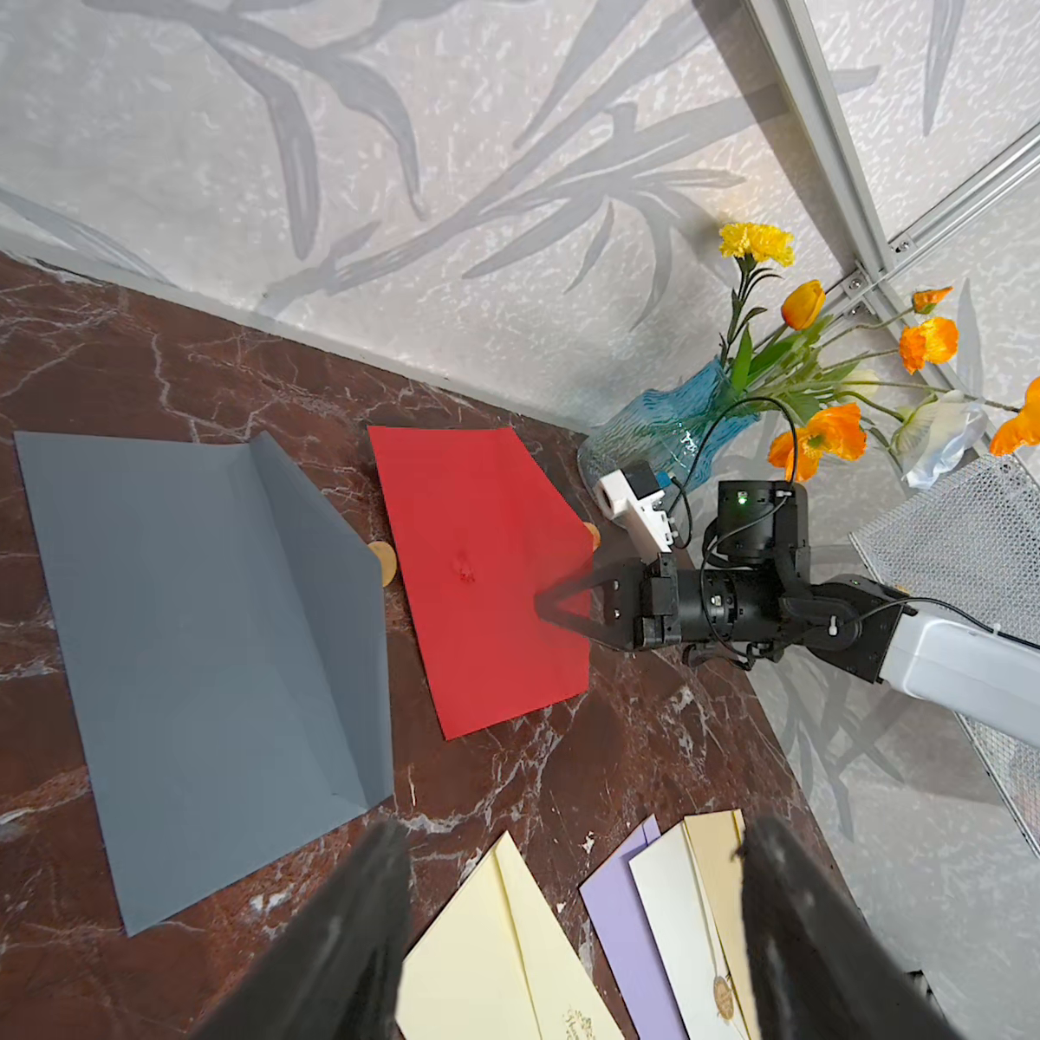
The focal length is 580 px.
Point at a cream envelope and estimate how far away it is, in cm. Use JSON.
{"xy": [496, 980], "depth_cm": 32.0}
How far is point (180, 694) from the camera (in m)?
0.277
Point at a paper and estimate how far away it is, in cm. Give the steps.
Pixel: (212, 575)
Opposite edges: (183, 443), (275, 858)
Size in pixels = √((275 − 183)² + (858 − 443)²) = 425 px
Physical size ≈ 21.9 cm
Distance from the camera = focal length × physical size ÷ size in pixels = 580 × 21.9 ÷ 425 = 29.9 cm
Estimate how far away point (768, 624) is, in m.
0.471
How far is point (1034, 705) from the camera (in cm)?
37.3
